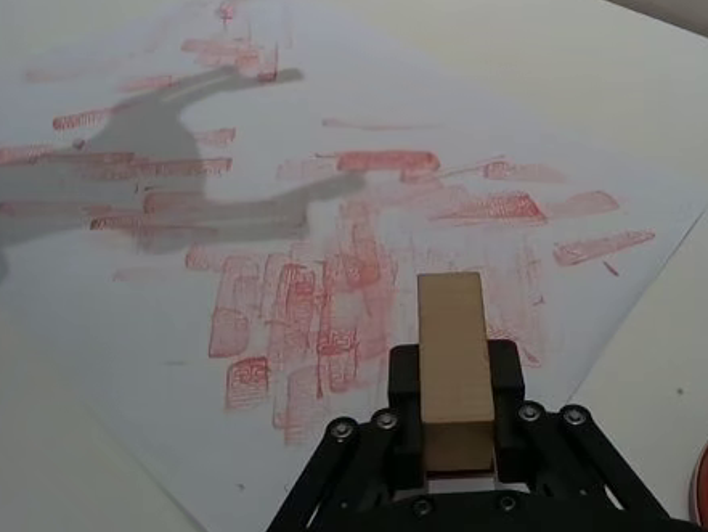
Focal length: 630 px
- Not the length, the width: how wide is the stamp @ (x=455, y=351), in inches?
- Around 0.7 inches
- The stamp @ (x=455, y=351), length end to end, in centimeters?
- Around 4.9 centimeters
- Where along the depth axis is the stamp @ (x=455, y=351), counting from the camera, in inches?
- Around 6.1 inches
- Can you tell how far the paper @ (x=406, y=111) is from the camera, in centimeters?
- Around 28.2 centimeters
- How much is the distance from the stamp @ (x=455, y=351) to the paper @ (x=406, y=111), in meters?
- Around 0.148 meters
